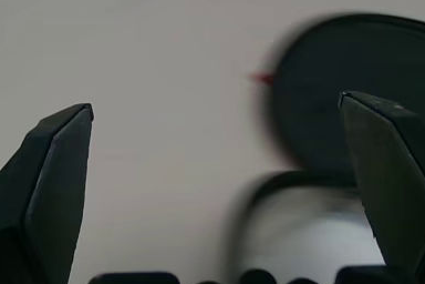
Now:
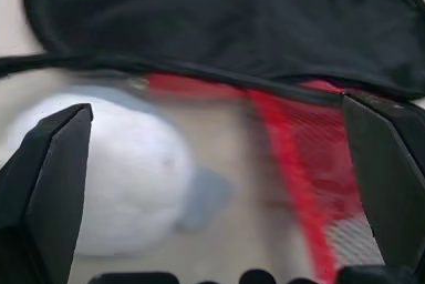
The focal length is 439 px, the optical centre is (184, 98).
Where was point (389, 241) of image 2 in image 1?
on the gripper
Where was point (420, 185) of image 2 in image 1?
on the gripper
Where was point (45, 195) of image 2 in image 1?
on the gripper
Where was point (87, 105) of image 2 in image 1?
on the gripper
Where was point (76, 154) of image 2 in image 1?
on the gripper
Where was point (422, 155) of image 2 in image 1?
on the gripper
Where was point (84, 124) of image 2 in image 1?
on the gripper
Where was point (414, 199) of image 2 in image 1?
on the gripper
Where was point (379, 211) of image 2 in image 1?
on the gripper
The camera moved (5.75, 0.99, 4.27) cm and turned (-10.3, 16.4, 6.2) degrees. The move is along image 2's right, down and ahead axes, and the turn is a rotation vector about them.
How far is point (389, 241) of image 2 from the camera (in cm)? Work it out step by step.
Match in image 1: it moves with the camera, so can't triangulate
Depth by eye ≈ 9.2 cm
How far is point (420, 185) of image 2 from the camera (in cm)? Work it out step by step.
Match in image 1: it moves with the camera, so can't triangulate
Depth by eye ≈ 8.1 cm
